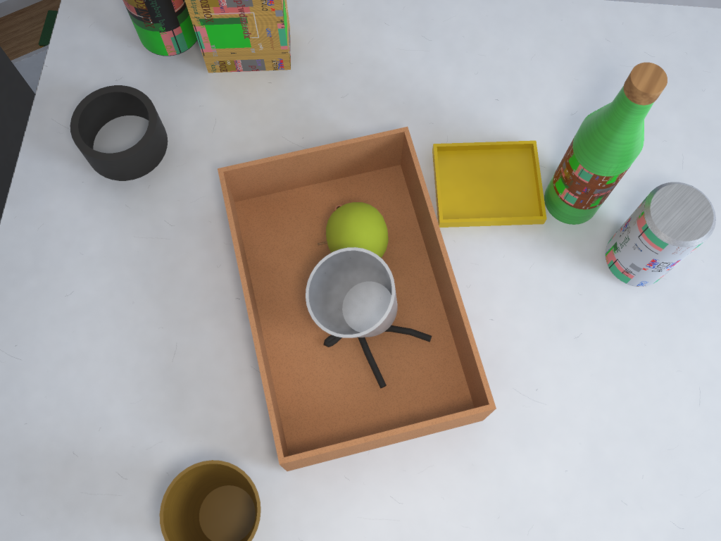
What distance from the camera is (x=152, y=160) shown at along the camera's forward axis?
2.657ft

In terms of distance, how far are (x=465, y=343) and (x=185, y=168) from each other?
371 millimetres

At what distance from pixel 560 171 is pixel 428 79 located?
0.696ft

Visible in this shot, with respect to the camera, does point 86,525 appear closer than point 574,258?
Yes

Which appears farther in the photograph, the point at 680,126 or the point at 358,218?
the point at 680,126

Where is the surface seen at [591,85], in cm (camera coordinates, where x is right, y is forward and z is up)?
(27.2, 86.4, 21.8)

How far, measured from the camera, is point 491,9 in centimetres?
90.0

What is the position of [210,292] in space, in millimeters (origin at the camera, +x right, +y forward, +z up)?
(-159, 775, -23)

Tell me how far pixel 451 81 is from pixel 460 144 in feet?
0.304

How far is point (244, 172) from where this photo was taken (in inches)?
29.58

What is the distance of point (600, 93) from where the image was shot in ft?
2.822

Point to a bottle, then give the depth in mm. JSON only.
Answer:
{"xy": [604, 148], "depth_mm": 663}

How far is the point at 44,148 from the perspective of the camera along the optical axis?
833mm

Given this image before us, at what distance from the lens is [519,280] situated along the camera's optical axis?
2.561ft

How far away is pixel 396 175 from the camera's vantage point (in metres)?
0.819

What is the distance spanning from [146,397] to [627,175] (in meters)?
0.574

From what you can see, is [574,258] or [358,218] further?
[574,258]

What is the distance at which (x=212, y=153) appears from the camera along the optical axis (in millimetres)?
831
